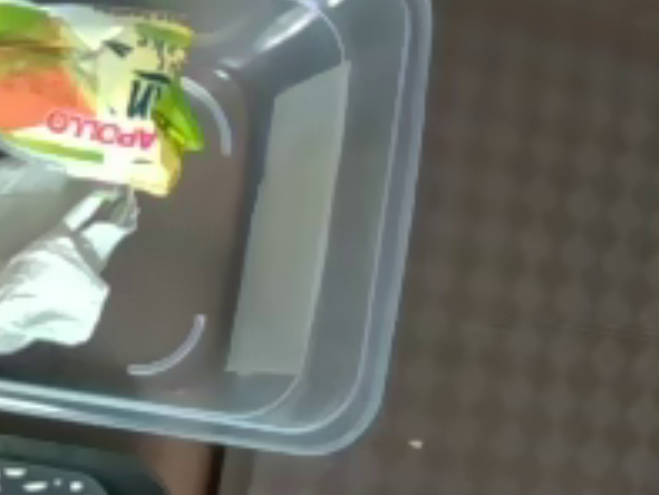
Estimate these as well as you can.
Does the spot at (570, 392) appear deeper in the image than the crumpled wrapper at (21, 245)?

Yep

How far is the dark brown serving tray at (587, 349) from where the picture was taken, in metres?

0.415m

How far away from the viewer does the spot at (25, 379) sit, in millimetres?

330mm

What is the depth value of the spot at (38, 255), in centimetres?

29.1cm

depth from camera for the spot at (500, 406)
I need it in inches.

15.7in

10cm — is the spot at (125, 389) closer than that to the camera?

Nope

